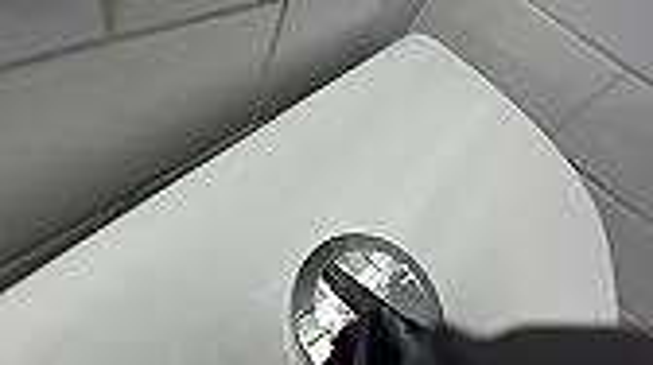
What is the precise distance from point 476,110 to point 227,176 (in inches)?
8.11

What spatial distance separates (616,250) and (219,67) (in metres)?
0.42

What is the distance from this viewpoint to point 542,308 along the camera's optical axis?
0.614 ft

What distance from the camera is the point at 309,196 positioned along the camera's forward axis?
177mm

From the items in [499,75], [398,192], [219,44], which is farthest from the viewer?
[499,75]

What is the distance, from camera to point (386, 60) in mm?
277

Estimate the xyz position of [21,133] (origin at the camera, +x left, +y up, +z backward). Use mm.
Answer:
(96, 19, -111)

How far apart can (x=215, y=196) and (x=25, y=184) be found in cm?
6.9

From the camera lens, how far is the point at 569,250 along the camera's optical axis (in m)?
0.22

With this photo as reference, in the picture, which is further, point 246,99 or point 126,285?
point 246,99

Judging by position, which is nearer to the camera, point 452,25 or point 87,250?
point 87,250

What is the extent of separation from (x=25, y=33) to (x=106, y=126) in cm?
5.0

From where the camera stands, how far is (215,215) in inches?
6.12

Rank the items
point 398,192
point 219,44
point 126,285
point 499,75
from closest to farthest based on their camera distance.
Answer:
point 126,285
point 219,44
point 398,192
point 499,75

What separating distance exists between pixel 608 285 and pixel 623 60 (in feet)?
0.65

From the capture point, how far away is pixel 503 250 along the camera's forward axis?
0.20m

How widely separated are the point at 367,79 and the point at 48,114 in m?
0.19

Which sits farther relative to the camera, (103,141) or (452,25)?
(452,25)

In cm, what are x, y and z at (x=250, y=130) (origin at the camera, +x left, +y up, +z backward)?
(5.0, 4.4, -24.8)

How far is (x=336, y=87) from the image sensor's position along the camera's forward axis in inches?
9.29

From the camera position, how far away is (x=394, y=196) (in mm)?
196

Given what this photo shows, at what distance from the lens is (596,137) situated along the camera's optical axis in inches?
12.70

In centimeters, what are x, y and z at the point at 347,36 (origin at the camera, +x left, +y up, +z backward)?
(-2.1, 12.3, -27.5)
